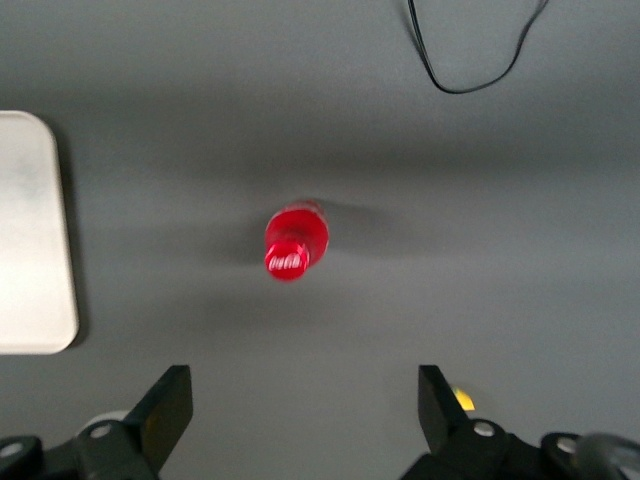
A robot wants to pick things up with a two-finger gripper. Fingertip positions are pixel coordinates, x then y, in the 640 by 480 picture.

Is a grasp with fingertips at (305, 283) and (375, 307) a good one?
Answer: No

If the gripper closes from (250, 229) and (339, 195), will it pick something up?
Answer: No

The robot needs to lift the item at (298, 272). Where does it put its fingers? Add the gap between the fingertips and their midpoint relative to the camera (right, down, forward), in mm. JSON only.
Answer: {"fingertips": [[254, 231], [325, 258]], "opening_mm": 53, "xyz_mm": [-24, 3, 270]}

